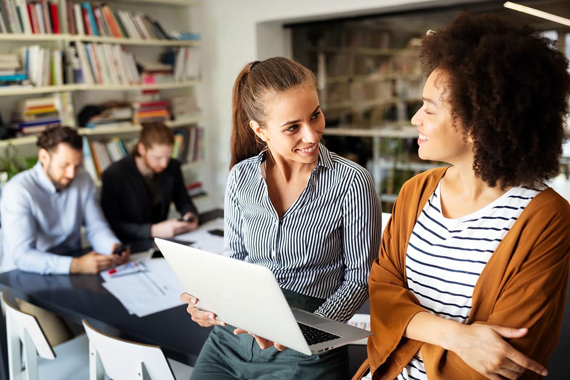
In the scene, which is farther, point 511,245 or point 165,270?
point 165,270

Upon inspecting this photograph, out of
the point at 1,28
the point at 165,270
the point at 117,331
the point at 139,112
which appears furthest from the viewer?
the point at 139,112

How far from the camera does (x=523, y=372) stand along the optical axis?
1.03 m

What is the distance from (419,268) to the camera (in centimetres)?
121

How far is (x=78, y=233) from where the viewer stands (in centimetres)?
271

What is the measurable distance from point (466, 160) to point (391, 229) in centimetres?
27

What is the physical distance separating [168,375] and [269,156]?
27.9 inches

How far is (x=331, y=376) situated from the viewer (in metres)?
1.35

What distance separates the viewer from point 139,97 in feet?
14.0

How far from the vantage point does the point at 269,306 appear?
1048 mm

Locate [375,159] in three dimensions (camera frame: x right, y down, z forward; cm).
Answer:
(83, -27, 467)

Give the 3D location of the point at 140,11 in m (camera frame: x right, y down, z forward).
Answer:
(-1.26, -1.55, 4.48)

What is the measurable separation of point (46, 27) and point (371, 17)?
2434 millimetres

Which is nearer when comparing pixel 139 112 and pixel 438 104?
pixel 438 104

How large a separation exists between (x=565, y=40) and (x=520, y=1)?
426 mm

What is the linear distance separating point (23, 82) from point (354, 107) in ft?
8.94

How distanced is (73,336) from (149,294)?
2.29ft

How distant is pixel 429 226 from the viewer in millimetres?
1209

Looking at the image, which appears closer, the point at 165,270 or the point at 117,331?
the point at 117,331

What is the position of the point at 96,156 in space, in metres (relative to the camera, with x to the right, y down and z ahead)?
(-1.44, -0.25, 3.92)

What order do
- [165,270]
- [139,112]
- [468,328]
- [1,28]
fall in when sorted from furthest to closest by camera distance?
[139,112], [1,28], [165,270], [468,328]

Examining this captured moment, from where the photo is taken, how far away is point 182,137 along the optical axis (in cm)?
445

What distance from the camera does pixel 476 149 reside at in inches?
42.4
